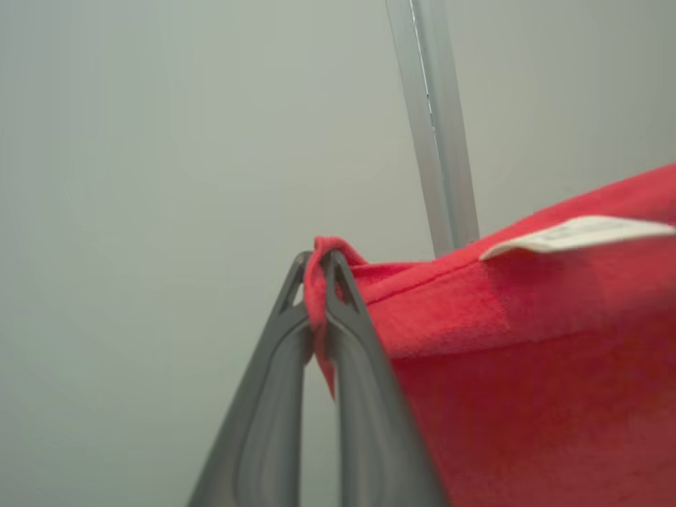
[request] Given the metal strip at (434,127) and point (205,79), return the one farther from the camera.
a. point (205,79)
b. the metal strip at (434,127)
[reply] b.
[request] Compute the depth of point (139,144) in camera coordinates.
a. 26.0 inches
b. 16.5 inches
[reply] b.
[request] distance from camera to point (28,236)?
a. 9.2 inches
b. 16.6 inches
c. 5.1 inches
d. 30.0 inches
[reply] b.
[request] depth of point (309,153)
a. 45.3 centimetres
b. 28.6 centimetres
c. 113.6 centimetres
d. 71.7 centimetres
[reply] a.
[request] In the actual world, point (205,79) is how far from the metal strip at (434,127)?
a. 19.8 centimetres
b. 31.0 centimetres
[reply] b.
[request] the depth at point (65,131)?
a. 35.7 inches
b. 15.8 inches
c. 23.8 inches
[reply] b.
